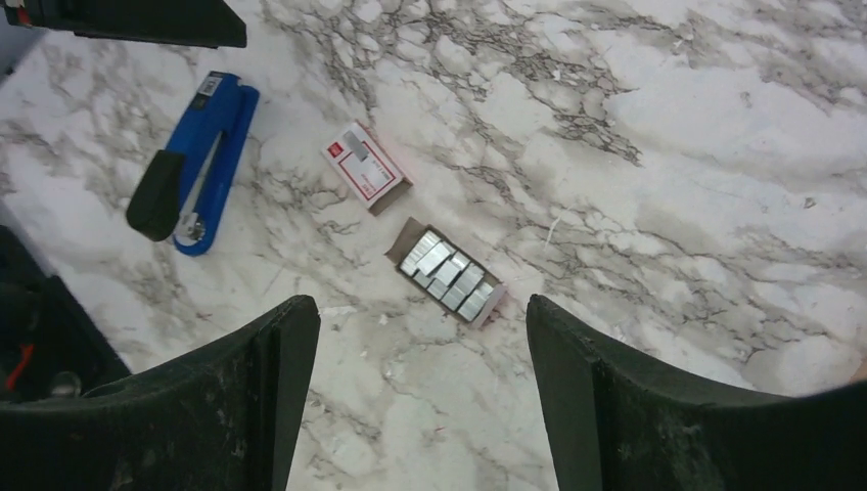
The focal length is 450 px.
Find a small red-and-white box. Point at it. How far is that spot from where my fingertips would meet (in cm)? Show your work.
Where the fingertips would meet: pixel (420, 304), depth ≈ 14.9 cm
Small red-and-white box: pixel (374, 178), depth ≈ 32.8 cm
Forward = object depth - fingertip depth = 32.8 - 14.9 = 17.9 cm
Right of the fingertips ≈ -4.0 cm
Down from the fingertips ≈ -7.0 cm
Straight-line distance = √(forward² + right² + down²) = √(17.9² + (-4.0)² + (-7.0)²) = 19.6 cm
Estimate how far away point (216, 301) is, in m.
0.356
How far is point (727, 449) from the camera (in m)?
0.050
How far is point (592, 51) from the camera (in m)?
0.328
